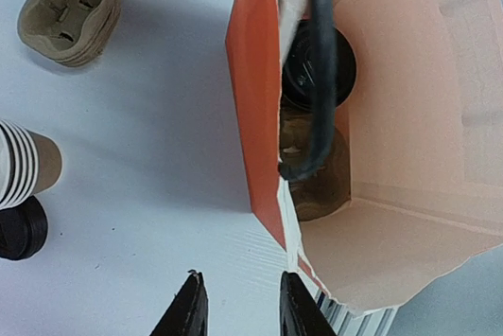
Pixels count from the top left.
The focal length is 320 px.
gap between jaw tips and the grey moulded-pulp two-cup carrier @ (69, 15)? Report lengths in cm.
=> 36.6 cm
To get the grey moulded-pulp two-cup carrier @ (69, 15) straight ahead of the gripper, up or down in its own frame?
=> up
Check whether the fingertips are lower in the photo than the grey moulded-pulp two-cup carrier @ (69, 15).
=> yes
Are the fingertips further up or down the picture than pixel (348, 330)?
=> up
